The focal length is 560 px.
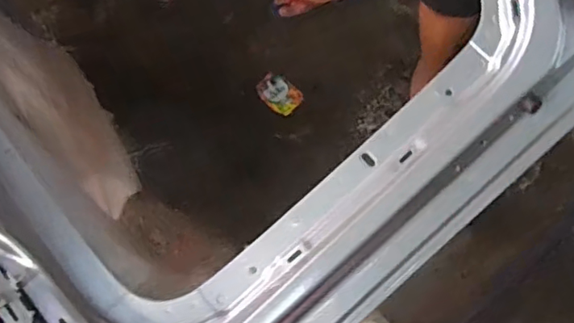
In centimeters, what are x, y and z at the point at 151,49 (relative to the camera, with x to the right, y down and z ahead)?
(-39.6, -32.5, 162.9)

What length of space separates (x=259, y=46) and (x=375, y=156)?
3.347 feet

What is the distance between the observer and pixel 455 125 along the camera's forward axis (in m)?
0.666

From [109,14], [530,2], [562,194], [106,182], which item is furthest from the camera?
[109,14]

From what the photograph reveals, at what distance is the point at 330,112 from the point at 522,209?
570 mm

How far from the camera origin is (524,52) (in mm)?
656

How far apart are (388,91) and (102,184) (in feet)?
2.597

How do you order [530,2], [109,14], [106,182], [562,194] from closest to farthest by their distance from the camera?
1. [530,2]
2. [106,182]
3. [562,194]
4. [109,14]

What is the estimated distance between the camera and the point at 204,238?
1.434 meters

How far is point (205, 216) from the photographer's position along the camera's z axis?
1474 millimetres

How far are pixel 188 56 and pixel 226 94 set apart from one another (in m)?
0.166

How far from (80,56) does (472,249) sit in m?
1.194

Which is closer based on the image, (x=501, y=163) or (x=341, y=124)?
(x=501, y=163)

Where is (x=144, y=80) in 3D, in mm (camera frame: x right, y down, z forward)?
(-408, -233, 1604)

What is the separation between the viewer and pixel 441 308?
1407 mm

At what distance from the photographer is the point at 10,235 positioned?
668 mm

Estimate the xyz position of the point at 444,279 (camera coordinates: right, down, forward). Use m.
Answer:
(0.400, 0.300, 1.418)

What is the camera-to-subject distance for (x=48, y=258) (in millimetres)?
678

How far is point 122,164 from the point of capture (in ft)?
4.720

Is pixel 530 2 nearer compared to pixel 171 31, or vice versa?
pixel 530 2

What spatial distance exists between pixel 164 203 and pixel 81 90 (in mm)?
358

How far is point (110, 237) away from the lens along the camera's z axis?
0.776 metres
